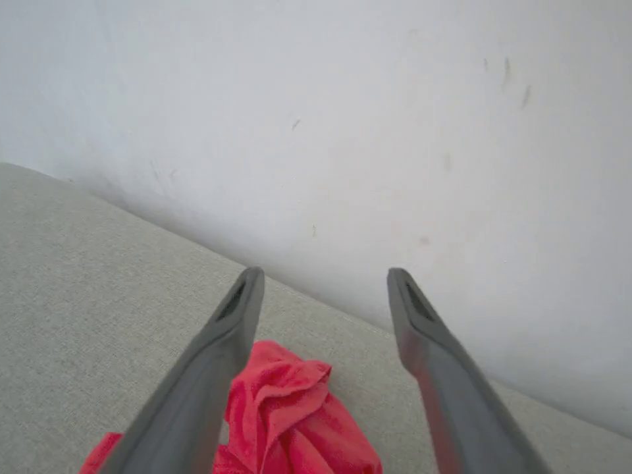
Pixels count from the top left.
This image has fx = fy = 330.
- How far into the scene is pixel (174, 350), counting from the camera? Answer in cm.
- Roughly 26.3 cm.
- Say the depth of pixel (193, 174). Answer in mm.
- Maybe 420 mm.
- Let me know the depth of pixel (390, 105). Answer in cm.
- About 25.0 cm from the camera.
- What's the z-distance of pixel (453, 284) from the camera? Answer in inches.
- Somewhere near 13.1 in.
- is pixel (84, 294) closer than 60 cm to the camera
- Yep
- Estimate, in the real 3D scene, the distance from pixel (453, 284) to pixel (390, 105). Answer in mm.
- Straight line: 193 mm.
